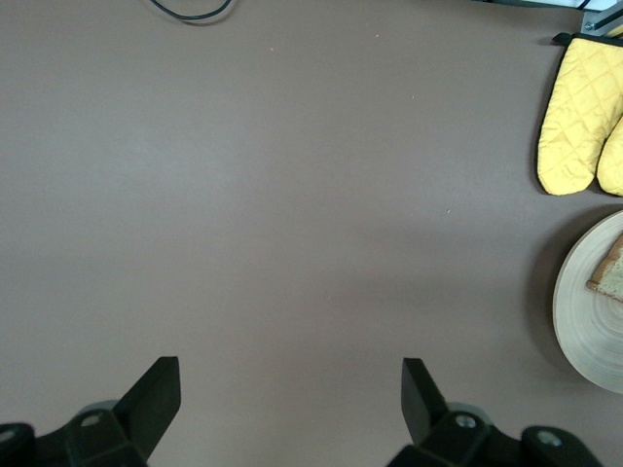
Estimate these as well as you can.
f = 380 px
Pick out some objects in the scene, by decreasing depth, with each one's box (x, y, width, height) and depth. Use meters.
white plate: [553, 211, 70, 182]; 0.598 m
yellow oven mitt: [537, 34, 86, 161]; 0.560 m

